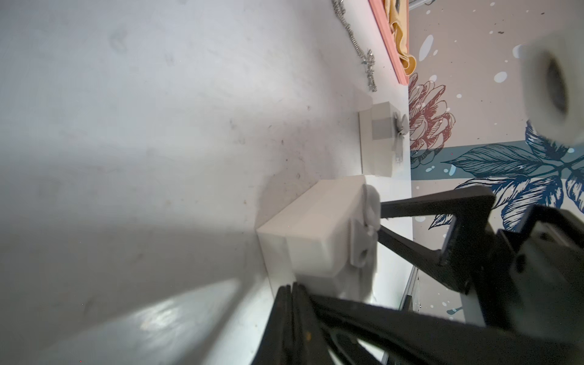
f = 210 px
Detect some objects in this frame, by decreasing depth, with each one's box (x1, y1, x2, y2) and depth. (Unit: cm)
1. pink tray: [369, 0, 409, 85], 36.8 cm
2. yellow ribbon: [385, 0, 417, 76], 33.7 cm

